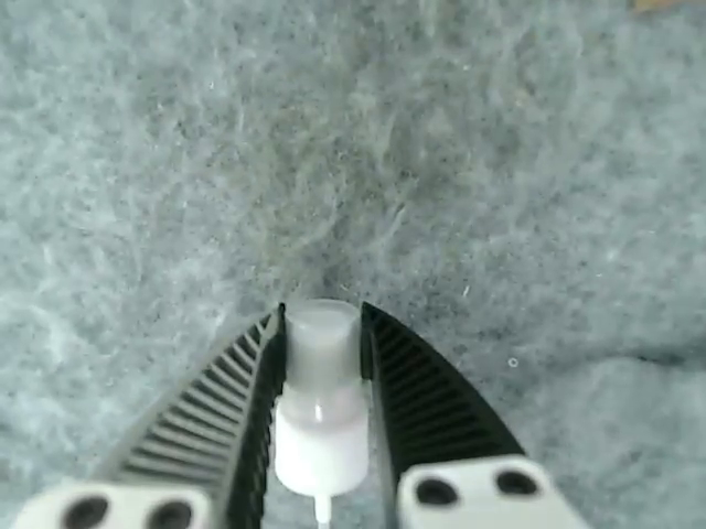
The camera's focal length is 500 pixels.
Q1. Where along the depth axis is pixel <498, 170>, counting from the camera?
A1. approx. 12.1 centimeters

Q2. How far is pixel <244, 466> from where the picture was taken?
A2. approx. 8.3 centimeters

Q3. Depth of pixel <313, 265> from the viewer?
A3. approx. 12.7 centimeters

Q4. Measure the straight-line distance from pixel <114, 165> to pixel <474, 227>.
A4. approx. 9.0 centimeters

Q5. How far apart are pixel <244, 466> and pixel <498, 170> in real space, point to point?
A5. approx. 8.7 centimeters

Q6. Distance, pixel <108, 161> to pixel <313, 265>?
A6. approx. 5.6 centimeters

